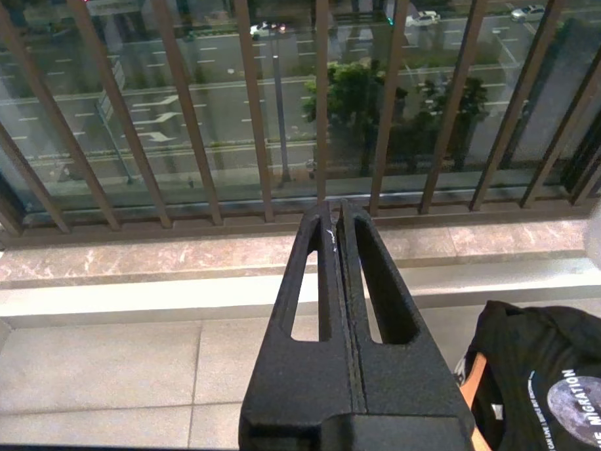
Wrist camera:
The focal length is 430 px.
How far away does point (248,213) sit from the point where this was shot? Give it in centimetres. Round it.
103 centimetres.
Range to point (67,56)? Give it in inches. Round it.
28 inches.
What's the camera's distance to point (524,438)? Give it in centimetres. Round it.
70 centimetres.
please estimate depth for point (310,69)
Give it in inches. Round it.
30 inches.
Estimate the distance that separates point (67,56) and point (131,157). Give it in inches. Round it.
9 inches.
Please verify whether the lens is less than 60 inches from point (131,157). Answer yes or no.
Yes.
